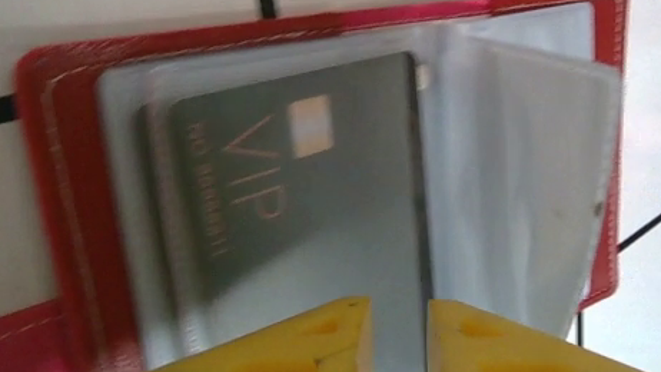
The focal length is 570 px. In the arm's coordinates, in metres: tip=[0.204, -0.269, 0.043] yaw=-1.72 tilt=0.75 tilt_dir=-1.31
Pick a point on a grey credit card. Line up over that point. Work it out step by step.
Grey credit card: at (296, 203)
Where the gripper would land: (310, 269)
Offset right in the picture ≈ -0.003 m
Offset up in the picture ≈ 0.015 m
Picture right, in the arm's axes = (cos(yaw), sin(yaw)) = (cos(-1.72), sin(-1.72)) = (-0.149, -0.989)
Picture up, in the arm's axes = (-sin(yaw), cos(yaw)) = (0.989, -0.149)
Move = offset right × picture right + offset up × picture up = -0.003 × (-0.149, -0.989) + 0.015 × (0.989, -0.149) = (0.015, 0.001) m
Target = tip + move = (0.204, -0.269) + (0.015, 0.001) = (0.219, -0.268) m
Length of the move = √(0.015² + 0.001²) = 0.015 m
Lined up to begin with (within 0.02 m)? 0.015 < 0.02, so yes
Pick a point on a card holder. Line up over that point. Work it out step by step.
Card holder: at (59, 145)
Where the gripper would land: (310, 269)
Offset right in the picture ≈ -0.042 m
Offset up in the picture ≈ 0.031 m
Picture right, in the arm's axes = (cos(yaw), sin(yaw)) = (cos(-1.72), sin(-1.72)) = (-0.149, -0.989)
Picture up, in the arm's axes = (-sin(yaw), cos(yaw)) = (0.989, -0.149)
Move = offset right × picture right + offset up × picture up = -0.042 × (-0.149, -0.989) + 0.031 × (0.989, -0.149) = (0.037, 0.037) m
Target = tip + move = (0.204, -0.269) + (0.037, 0.037) = (0.241, -0.232) m
Length of the move = √(0.037² + 0.037²) = 0.052 m
Lined up to begin with (within 0.02 m)? 0.052 ≥ 0.02, so no
